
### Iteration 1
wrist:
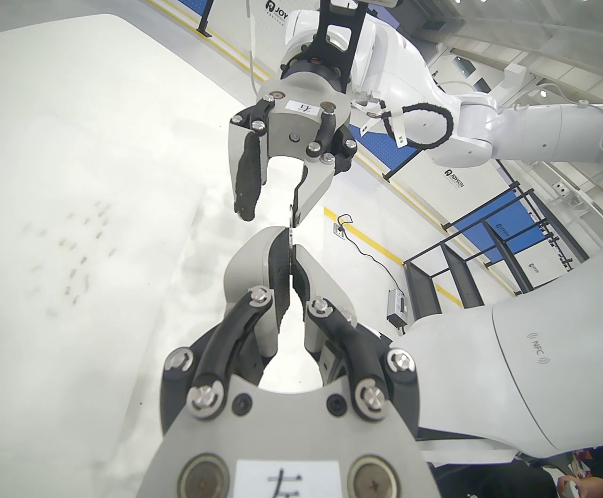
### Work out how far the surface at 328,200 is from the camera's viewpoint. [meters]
Approximately 2.0m.

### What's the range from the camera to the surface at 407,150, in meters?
The camera is 3.1m from the surface at 407,150.

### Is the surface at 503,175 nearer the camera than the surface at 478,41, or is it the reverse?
Should be the surface at 503,175.


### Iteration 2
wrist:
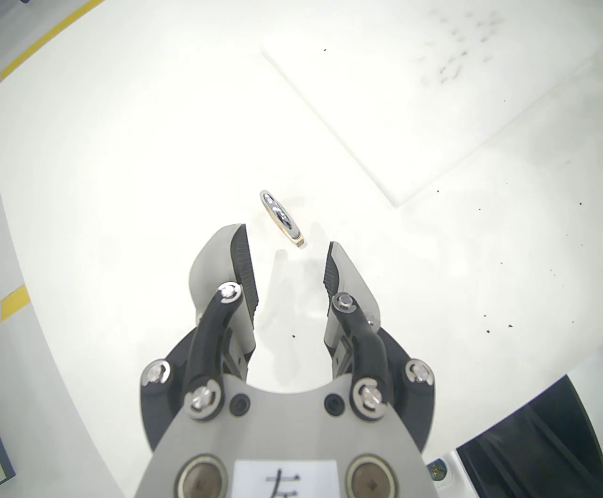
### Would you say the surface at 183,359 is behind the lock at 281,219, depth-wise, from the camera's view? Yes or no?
No

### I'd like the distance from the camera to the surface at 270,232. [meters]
Approximately 0.2m.

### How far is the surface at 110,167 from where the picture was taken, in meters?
Close to 0.2m.


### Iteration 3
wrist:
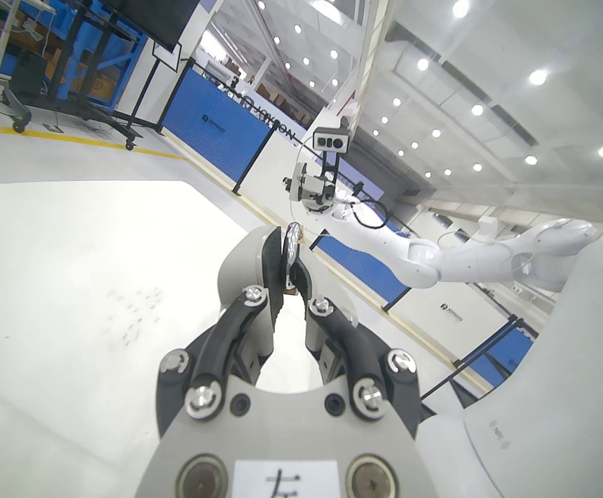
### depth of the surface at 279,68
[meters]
Estimated at 5.9m.

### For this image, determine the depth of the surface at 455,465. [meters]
It's about 0.3m away.


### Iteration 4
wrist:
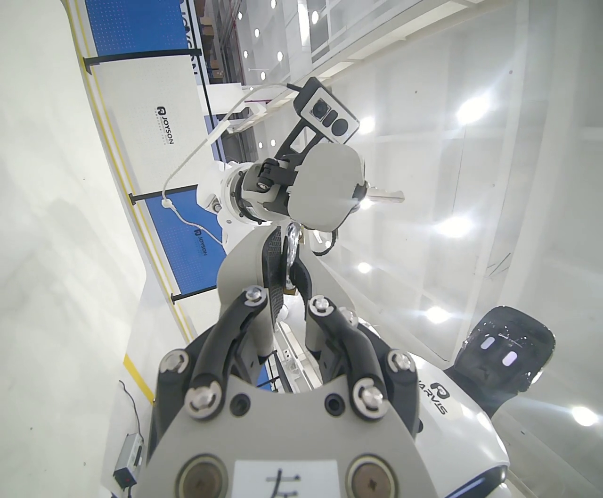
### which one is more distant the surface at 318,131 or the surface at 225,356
Probably the surface at 318,131.

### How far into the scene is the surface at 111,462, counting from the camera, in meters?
Somewhere near 1.1m.

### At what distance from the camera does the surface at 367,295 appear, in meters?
About 6.6m from the camera.


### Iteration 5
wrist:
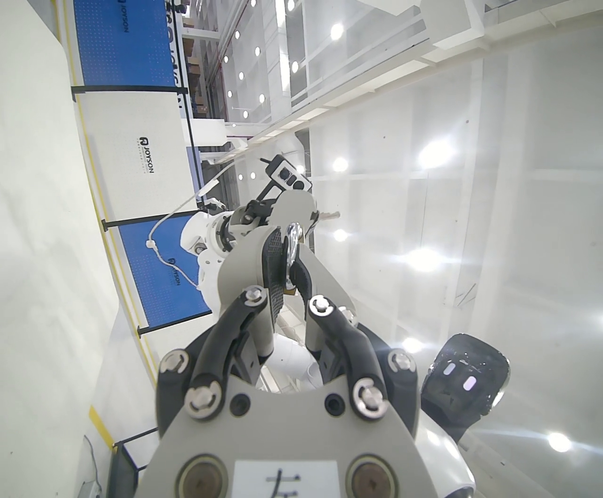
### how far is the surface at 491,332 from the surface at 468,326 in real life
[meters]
They're about 0.4m apart.

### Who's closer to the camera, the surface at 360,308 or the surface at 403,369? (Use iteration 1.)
It looks like the surface at 403,369 is nearer.

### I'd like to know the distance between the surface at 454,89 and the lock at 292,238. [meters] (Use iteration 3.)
It's about 5.3m.

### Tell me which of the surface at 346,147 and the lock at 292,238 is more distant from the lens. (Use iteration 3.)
Looks like the surface at 346,147.

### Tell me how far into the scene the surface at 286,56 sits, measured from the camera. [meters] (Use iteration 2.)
Looks like 0.2m.

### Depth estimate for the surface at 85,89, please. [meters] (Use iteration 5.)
Its depth is about 2.1m.

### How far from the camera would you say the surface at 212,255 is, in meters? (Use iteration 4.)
Depth: 3.2m.

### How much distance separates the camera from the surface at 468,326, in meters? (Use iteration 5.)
Roughly 4.5m.

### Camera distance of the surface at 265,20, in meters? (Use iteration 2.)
Its depth is about 0.2m.

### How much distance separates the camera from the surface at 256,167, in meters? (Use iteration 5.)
Its depth is about 7.5m.

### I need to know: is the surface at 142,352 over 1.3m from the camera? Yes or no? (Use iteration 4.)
Yes

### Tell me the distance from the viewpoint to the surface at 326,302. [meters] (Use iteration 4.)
It's about 0.1m away.

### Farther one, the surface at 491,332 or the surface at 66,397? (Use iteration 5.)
The surface at 491,332, it's more distant.

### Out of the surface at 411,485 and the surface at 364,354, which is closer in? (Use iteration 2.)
Pretty sure it's the surface at 411,485.

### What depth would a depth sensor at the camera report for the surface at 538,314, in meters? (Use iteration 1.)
Roughly 0.3m.

